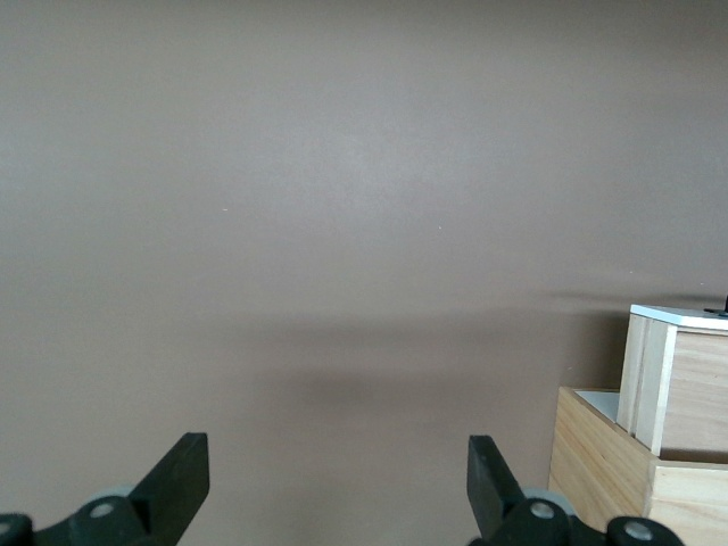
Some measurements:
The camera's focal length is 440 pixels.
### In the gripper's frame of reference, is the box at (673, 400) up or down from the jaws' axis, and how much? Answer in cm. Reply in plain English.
For the arm to point straight at the box at (673, 400), its up/down shift in gripper coordinates is 8.9 centimetres down.

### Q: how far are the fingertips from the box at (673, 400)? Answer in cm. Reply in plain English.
Measured from the fingertips, the box at (673, 400) is 43.6 centimetres away.

